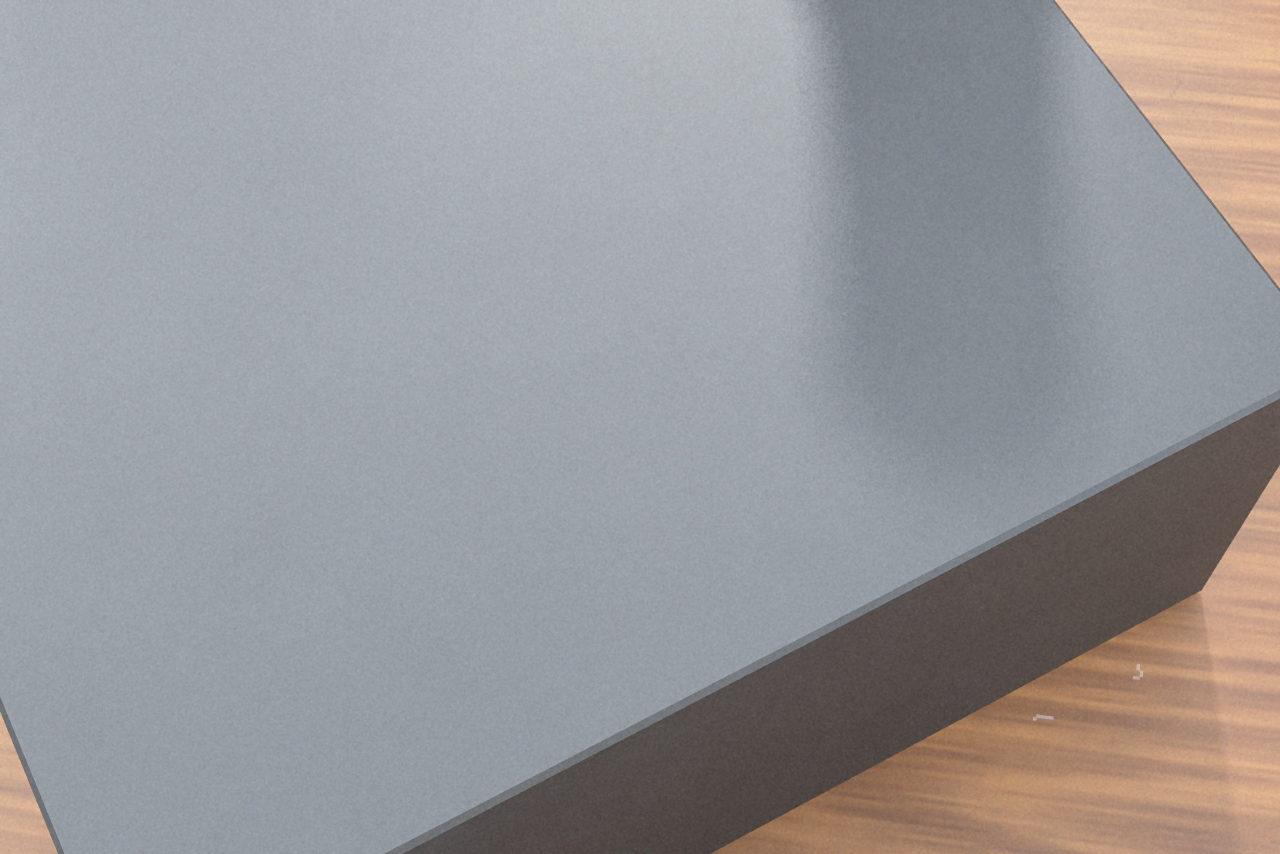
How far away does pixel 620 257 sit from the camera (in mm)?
271

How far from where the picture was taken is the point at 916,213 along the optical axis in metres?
0.273

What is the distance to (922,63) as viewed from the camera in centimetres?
28.3

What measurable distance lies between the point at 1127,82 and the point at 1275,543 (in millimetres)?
95

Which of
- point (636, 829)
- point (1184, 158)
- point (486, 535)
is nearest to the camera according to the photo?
point (486, 535)

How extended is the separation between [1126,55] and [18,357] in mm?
217

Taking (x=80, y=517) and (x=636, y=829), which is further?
(x=636, y=829)

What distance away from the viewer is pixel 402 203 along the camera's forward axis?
275 millimetres

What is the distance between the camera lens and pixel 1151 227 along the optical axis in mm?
271

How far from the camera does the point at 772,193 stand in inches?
10.81

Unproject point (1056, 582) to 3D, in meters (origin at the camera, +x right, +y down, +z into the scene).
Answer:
(0.058, 0.022, 0.282)

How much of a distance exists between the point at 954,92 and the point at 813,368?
48 mm

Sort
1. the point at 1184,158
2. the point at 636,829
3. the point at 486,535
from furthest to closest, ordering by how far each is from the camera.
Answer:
the point at 1184,158 > the point at 636,829 > the point at 486,535

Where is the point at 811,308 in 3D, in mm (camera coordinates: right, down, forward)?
(23, -16, 266)

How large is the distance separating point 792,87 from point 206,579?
0.105 metres

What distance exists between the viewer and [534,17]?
0.946 ft

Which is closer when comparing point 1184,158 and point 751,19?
point 751,19

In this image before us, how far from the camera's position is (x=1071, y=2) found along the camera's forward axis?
38.7 centimetres

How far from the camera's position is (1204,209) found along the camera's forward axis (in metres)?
0.272

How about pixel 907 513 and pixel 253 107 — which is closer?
pixel 907 513

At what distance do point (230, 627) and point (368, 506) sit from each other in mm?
23

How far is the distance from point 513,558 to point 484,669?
15mm

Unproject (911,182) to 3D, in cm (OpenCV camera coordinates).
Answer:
(3.7, -3.3, 27.5)
